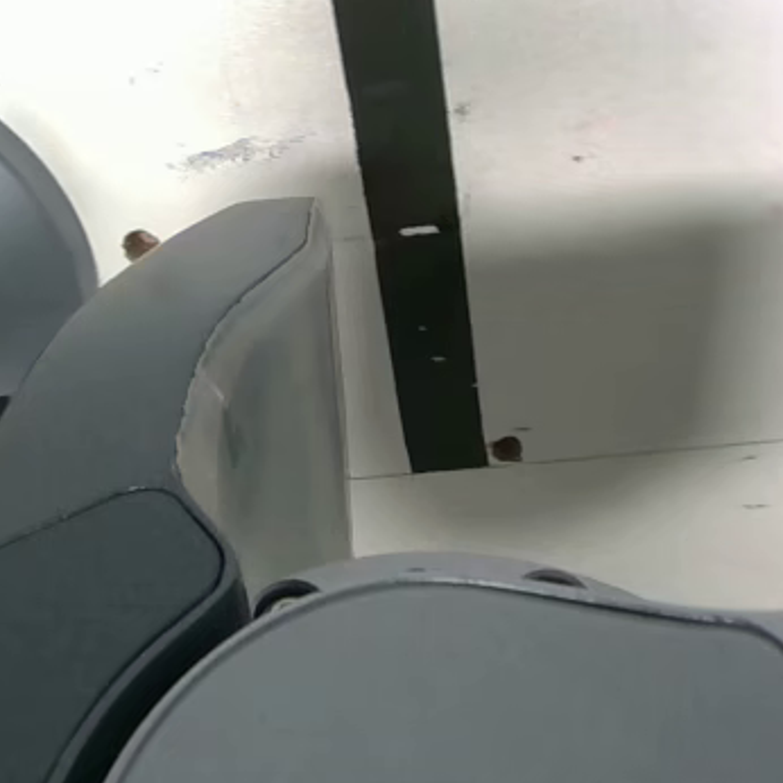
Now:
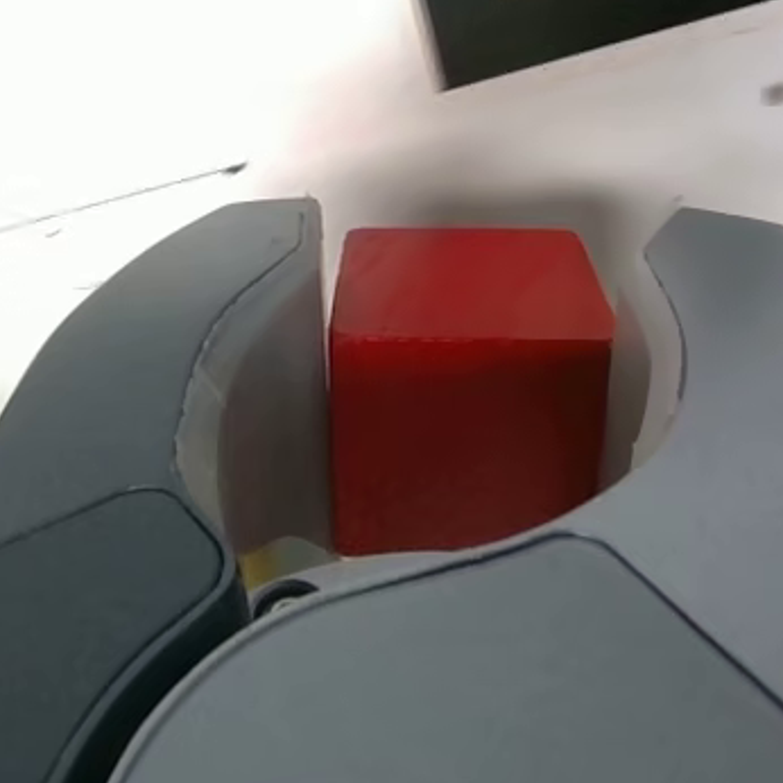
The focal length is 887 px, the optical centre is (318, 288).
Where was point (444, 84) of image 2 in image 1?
out of view
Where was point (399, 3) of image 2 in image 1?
out of view
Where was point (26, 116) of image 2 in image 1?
out of view
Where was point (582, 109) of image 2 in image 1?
out of view
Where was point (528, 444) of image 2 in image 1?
out of view
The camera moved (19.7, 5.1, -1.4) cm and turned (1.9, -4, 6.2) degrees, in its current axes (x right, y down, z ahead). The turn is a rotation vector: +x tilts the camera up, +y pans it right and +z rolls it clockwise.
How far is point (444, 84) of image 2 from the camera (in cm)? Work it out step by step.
Same point in image 1: out of view, so can't triangulate
Estimated depth ≈ 20.4 cm
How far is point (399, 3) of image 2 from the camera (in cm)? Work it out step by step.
Same point in image 1: out of view, so can't triangulate
Estimated depth ≈ 19.6 cm
